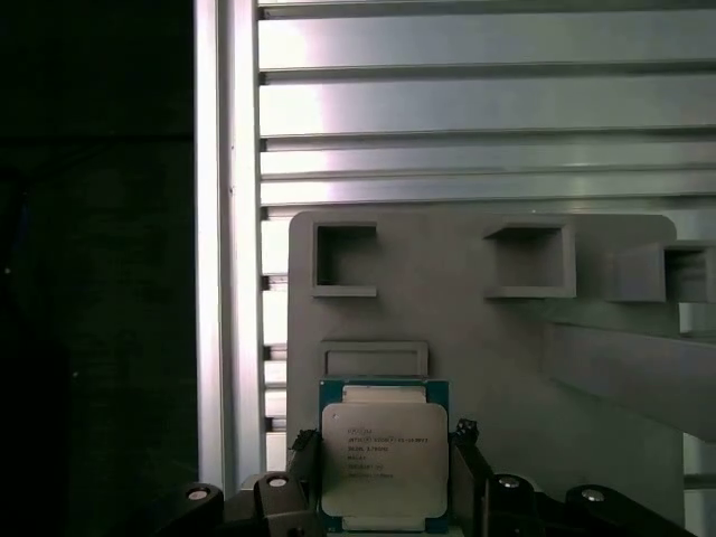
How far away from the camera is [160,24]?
1113mm

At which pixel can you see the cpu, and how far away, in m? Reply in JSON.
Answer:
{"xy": [384, 457], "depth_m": 0.149}

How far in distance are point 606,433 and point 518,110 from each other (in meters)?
0.189

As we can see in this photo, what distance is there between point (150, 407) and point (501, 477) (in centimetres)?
113.7

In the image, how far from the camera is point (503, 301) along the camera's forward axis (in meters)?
0.245

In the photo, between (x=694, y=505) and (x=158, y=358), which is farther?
(x=158, y=358)

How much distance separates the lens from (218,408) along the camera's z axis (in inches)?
9.79

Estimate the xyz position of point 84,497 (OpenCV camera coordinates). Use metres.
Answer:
(-0.665, 0.544, 1.070)

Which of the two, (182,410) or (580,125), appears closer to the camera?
(580,125)

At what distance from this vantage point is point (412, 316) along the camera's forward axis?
9.66 inches

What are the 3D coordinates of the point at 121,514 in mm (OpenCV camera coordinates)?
(-574, 584, 1069)

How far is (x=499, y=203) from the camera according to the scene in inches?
10.05

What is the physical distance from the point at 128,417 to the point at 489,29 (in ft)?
3.775

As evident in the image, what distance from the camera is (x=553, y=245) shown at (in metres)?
0.219

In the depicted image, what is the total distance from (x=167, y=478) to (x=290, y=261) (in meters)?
1.053

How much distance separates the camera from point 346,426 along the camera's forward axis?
150 millimetres

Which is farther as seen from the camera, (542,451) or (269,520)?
(542,451)

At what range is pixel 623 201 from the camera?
0.255 metres
